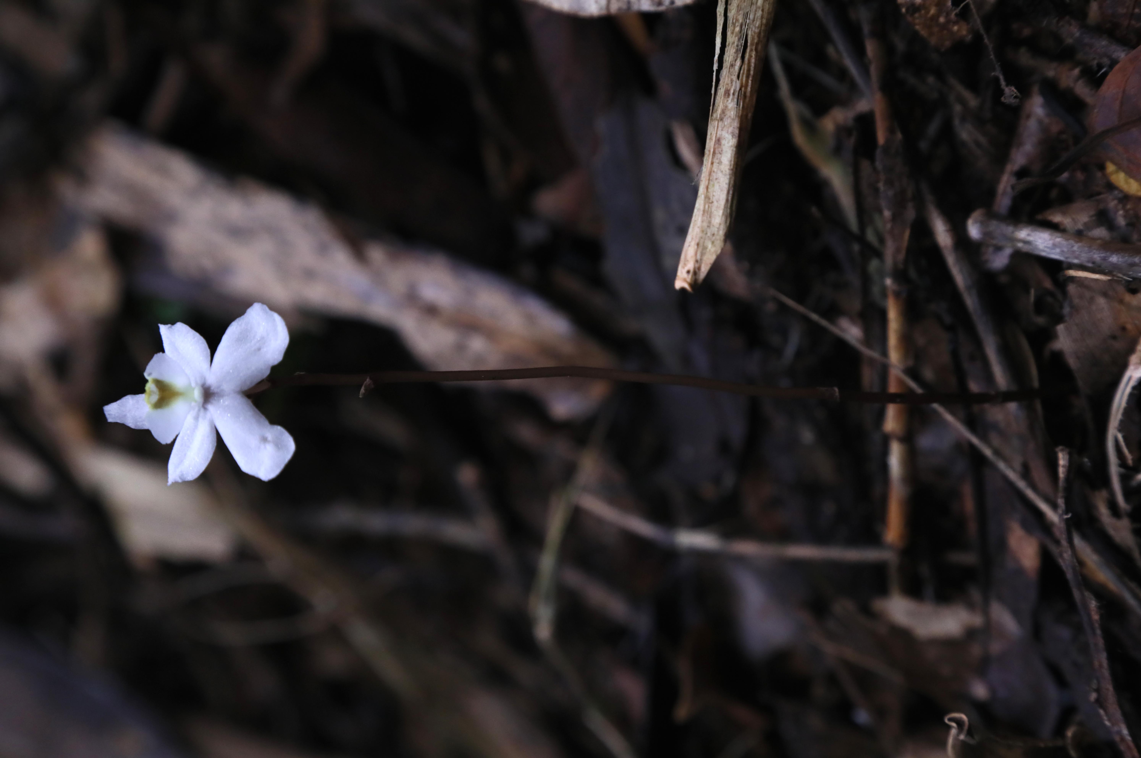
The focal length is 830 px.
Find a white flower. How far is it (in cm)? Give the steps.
Pixel: (212, 396)
Opposite edges: (167, 476), (281, 319)
Size in the image = sqrt((281 - 167)**2 + (476 - 319)**2) = 194 px
Physical size ~ 1.5 cm
Distance = focal length * physical size / size in the image = 830 * 1.5 / 194 = 6.4 cm
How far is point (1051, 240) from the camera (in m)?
0.065
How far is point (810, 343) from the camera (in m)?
0.084
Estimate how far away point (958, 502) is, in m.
0.086
